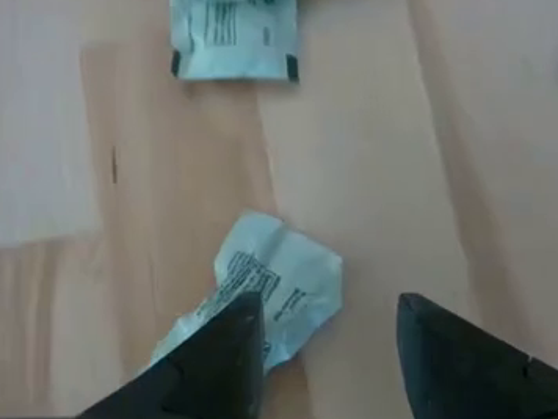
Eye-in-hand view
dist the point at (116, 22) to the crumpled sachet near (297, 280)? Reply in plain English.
Between the point at (116, 22) and the crumpled sachet near (297, 280), the distance is 3.2 inches.
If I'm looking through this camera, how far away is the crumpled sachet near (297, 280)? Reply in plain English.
From the lens, the crumpled sachet near (297, 280) is about 4.6 inches away.
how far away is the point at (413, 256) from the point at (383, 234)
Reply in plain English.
The straight-line distance between the point at (383, 234) and the point at (413, 256) is 0.4 inches.
